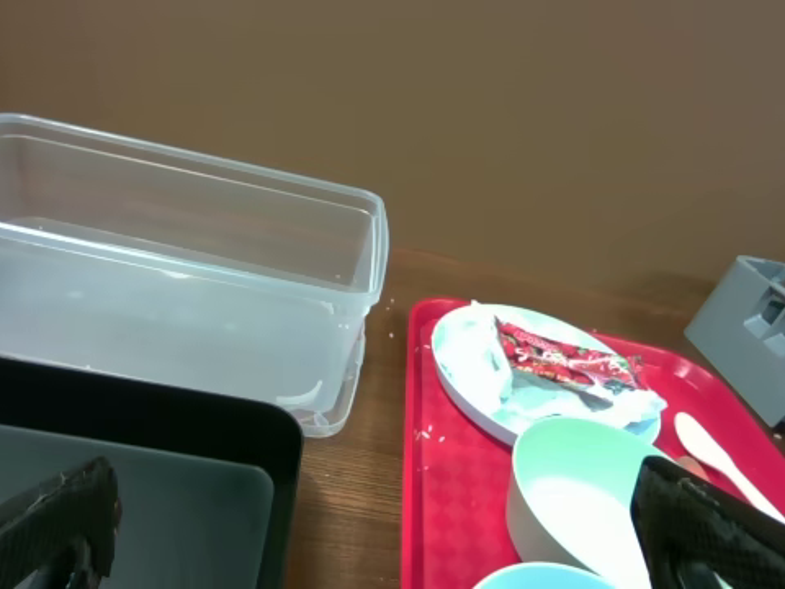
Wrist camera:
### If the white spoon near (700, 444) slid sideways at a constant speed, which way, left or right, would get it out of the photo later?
left

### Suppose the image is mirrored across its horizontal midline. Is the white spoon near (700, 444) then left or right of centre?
right

